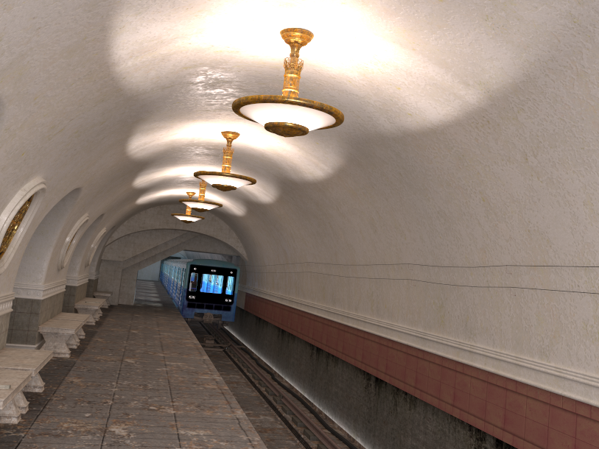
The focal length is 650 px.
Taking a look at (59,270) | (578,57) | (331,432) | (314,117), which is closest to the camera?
(578,57)

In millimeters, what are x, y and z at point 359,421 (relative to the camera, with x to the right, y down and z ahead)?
(1083, 3519, 11749)

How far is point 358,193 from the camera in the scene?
10.3 meters

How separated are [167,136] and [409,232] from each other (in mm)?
4106

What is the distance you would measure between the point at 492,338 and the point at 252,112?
3.89 metres

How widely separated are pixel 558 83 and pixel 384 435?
7273 millimetres

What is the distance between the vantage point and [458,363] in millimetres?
8184

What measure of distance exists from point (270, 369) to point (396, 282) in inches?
401

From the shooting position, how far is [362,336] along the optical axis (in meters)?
11.9

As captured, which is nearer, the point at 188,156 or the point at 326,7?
the point at 326,7

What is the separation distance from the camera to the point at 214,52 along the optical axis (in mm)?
6359

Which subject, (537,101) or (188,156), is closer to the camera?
(537,101)

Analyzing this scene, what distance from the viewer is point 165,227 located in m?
24.4

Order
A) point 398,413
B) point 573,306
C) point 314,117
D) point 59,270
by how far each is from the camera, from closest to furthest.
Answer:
point 314,117 < point 573,306 < point 398,413 < point 59,270

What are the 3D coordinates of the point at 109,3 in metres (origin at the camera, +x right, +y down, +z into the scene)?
(-1.27, -1.48, 4.38)

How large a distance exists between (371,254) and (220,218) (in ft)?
46.1

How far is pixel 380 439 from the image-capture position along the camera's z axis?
10699 millimetres

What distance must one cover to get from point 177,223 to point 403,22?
20090mm

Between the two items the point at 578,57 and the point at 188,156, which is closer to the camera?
the point at 578,57

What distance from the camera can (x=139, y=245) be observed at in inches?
985

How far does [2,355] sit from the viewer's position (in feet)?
26.7

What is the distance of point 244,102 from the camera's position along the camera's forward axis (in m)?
5.50

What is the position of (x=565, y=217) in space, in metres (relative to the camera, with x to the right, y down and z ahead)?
(2.38, -0.06, 5.76)
